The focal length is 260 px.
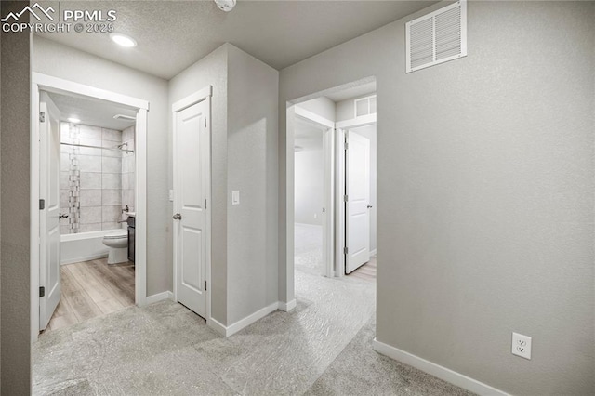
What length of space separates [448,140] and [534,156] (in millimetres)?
438

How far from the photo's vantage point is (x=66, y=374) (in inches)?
68.0

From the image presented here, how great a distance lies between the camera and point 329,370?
70.2 inches

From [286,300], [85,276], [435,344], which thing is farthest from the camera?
[85,276]

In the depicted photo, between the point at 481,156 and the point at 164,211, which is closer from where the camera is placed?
the point at 481,156

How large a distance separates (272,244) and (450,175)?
67.6 inches

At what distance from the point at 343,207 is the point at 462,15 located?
249 cm

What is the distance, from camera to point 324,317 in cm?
254

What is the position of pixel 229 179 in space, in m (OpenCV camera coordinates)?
(-0.59, -0.16, 2.21)

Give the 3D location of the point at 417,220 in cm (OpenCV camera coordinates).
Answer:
(85, 16, 181)

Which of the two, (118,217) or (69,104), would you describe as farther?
(118,217)

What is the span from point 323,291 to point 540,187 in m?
2.38

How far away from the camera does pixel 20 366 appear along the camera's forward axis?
39.3 inches

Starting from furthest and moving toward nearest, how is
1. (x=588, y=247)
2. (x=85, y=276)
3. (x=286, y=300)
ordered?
(x=85, y=276) → (x=286, y=300) → (x=588, y=247)

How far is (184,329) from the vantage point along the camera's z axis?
7.58 feet

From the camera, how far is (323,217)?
363 cm

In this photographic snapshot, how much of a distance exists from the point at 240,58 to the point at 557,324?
2863 millimetres

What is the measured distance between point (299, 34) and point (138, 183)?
218cm

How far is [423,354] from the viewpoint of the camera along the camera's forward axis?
1.79 meters

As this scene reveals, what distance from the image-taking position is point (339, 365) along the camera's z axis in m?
1.83

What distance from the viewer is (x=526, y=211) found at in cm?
144

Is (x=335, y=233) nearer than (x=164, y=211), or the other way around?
(x=164, y=211)

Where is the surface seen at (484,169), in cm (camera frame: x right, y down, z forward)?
(114, -17, 156)
